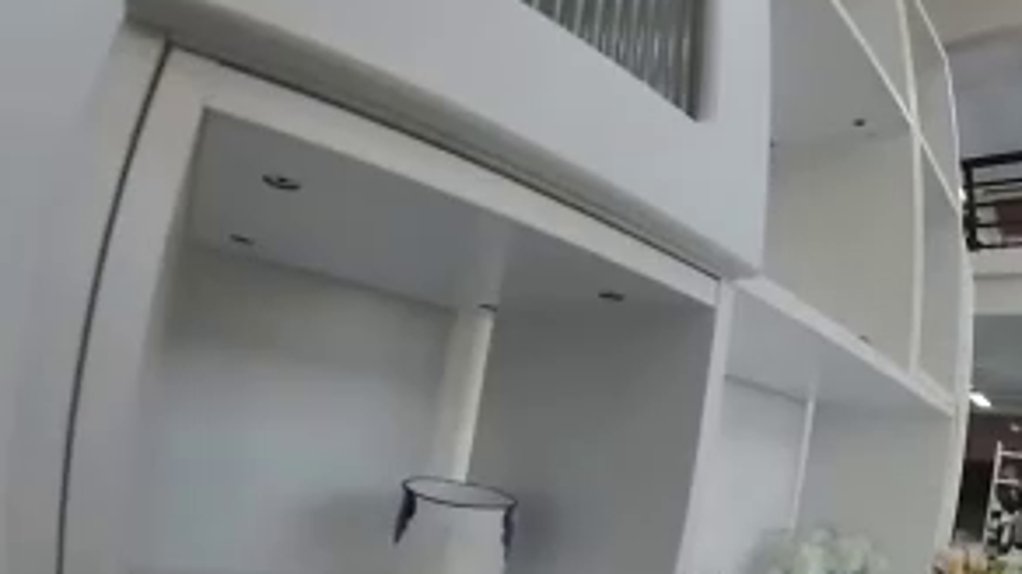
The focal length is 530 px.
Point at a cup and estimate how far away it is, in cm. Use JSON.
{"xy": [456, 547], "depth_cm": 30.6}
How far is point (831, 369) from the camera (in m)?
0.488
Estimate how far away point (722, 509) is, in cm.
72.0
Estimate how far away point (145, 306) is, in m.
0.133
